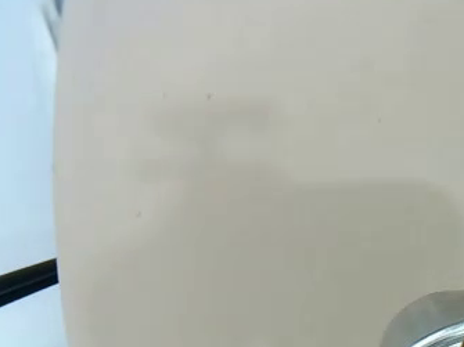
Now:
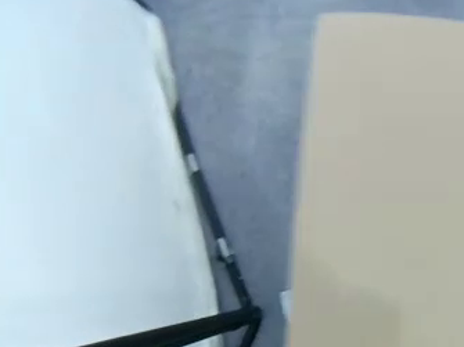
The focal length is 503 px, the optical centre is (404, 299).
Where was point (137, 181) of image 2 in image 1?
[24, 127]
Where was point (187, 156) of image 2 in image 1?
hidden
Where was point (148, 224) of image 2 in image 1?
[38, 167]
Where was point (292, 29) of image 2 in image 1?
out of view
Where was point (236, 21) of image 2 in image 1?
out of view
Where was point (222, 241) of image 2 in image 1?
hidden
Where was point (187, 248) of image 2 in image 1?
hidden
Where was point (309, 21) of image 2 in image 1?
out of view
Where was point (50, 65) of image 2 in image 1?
out of view
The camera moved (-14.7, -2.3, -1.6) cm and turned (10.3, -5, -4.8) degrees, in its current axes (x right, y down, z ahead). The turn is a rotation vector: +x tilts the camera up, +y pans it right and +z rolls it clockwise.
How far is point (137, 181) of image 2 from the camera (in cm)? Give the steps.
Same point in image 1: (24, 127)
Lens distortion: too large to triangulate
Depth ≈ 99.1 cm
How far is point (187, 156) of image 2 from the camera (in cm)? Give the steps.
Same point in image 1: hidden, so can't triangulate
Depth ≈ 116.8 cm
